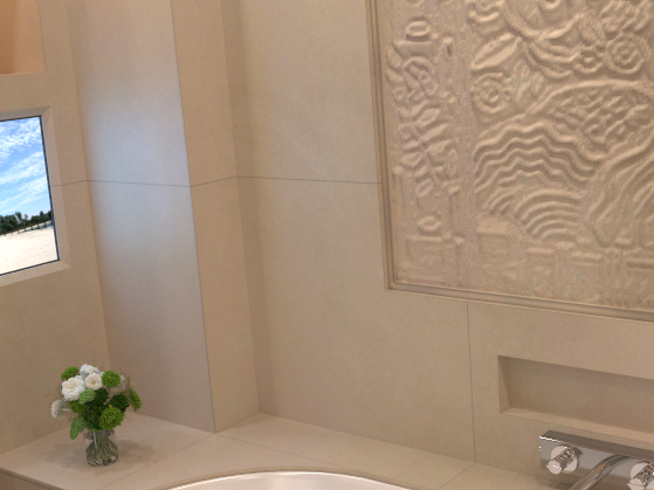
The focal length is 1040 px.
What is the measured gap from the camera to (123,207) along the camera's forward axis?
8.41 ft

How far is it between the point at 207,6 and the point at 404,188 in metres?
0.63

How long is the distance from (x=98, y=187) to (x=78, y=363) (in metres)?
0.45

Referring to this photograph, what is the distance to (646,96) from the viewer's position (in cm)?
183

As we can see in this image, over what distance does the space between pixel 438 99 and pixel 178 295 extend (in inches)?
31.8

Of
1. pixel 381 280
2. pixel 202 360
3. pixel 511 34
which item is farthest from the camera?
pixel 202 360

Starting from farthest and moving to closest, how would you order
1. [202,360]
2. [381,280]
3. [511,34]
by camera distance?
[202,360] → [381,280] → [511,34]

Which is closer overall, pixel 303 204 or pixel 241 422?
pixel 303 204

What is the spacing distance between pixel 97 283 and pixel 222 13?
77 cm

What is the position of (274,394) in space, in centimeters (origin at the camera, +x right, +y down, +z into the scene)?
(-13, 37, 258)

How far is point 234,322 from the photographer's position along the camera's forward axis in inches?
99.9

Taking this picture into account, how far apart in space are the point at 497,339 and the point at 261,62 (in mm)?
832

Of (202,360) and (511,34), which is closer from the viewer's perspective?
(511,34)

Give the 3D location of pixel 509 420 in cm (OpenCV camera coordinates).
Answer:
(38, 36, 214)

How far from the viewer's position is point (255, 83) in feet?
7.89

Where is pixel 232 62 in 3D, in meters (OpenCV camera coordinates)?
(-0.22, -0.43, 2.44)

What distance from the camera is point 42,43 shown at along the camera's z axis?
251 cm

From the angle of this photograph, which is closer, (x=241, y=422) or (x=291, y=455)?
(x=291, y=455)

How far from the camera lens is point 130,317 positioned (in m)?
2.64

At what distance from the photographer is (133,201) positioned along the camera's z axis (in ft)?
8.31

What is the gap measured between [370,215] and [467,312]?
1.01 feet

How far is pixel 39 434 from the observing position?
2.59 m

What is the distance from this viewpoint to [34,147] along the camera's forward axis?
253 cm
